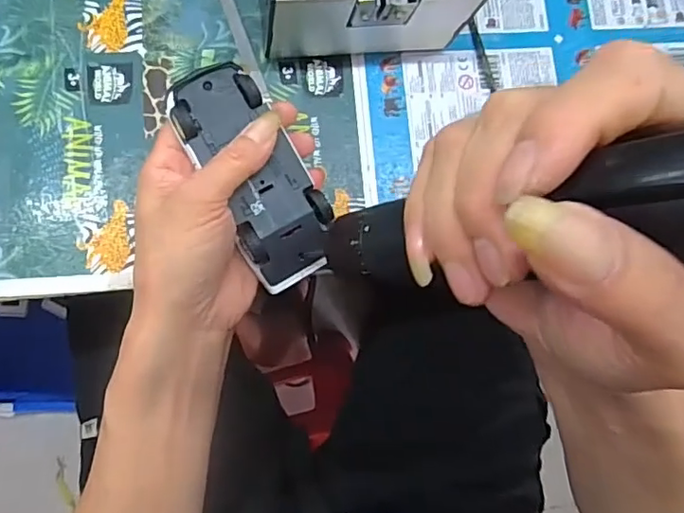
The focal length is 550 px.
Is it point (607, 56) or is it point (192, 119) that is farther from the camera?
point (192, 119)

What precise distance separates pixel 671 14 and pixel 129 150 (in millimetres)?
395

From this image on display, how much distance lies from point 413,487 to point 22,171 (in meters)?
0.434

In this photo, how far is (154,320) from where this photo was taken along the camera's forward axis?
0.888ft

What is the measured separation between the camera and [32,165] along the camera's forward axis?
324 mm

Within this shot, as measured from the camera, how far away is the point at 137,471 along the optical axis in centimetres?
29.0

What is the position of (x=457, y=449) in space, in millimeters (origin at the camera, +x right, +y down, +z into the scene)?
(101, 172, 553)

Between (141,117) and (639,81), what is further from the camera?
(141,117)

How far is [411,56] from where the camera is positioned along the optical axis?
1.224ft

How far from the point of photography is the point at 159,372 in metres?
0.281

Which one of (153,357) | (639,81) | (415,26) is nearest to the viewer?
(639,81)

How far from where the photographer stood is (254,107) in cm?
30.1

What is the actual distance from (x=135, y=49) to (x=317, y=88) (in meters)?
0.125

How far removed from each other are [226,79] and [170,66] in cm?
7.2

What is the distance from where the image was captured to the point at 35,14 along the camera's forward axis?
328mm

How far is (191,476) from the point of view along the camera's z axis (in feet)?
1.022

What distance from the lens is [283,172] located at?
299mm

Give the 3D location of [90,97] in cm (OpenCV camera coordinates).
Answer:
(-16.4, -10.3, 33.2)

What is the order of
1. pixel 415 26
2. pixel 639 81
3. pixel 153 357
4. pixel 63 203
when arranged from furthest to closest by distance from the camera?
pixel 415 26
pixel 63 203
pixel 153 357
pixel 639 81

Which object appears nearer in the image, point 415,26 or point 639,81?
point 639,81

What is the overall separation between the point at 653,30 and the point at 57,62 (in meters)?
0.418

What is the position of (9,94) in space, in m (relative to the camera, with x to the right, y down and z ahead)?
(-0.214, -0.104, 0.323)

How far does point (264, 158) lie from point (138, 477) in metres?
0.176
